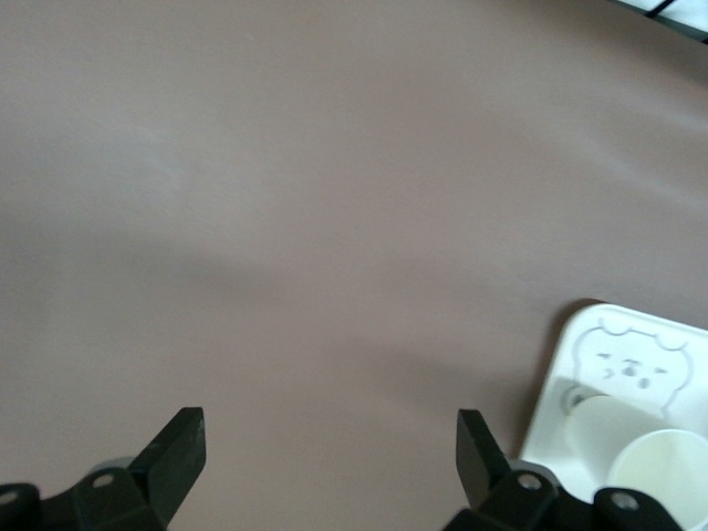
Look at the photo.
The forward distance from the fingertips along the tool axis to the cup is 11.7cm.
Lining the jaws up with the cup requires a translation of 19.1cm right and 6.6cm down.
